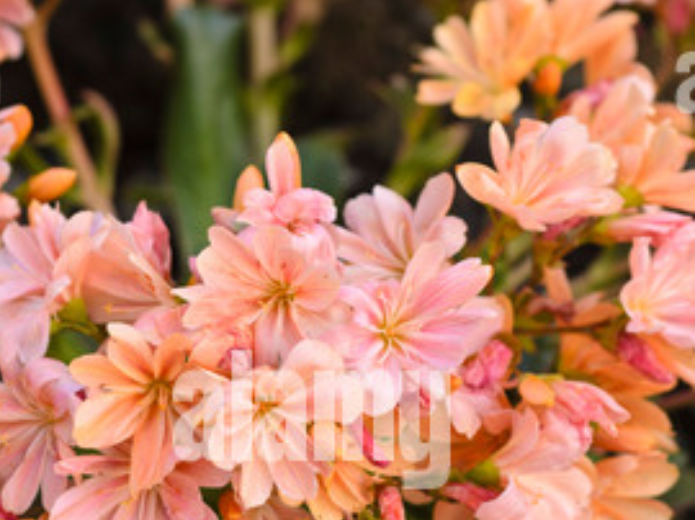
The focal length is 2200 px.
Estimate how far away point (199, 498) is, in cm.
32.3
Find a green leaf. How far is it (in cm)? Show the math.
Position in the image: (204, 119)
Edges: (196, 250), (212, 9)
Span in the image = √((212 − 196)² + (250 − 9)²) = 242 px
Real span ≈ 5.3 cm
Distance from the camera = focal length × real span / span in the image = 2200 × 5.3 / 242 = 48.2 cm
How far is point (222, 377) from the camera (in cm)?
31.4
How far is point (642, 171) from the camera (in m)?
0.353
